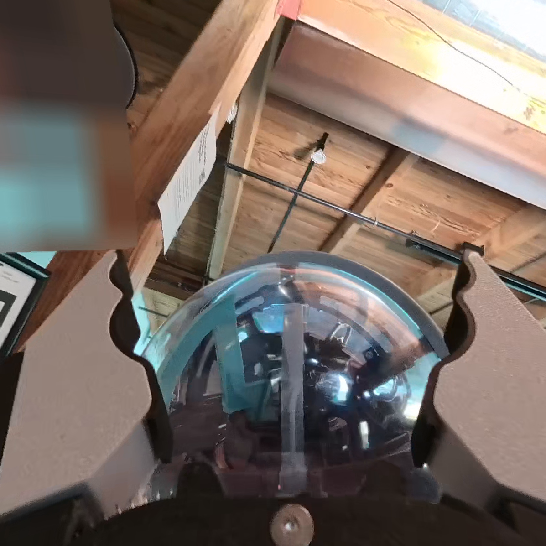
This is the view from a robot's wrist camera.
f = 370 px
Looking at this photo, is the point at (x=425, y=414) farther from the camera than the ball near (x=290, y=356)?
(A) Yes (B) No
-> B
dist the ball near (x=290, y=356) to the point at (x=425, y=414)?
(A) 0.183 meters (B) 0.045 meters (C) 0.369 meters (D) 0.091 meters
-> D
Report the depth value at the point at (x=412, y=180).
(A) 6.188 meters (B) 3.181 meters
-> B
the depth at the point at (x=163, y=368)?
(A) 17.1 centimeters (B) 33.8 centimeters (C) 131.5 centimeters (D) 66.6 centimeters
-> A
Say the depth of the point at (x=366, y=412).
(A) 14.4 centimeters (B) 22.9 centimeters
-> A
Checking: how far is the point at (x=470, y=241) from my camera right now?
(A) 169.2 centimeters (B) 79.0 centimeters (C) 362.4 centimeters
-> C
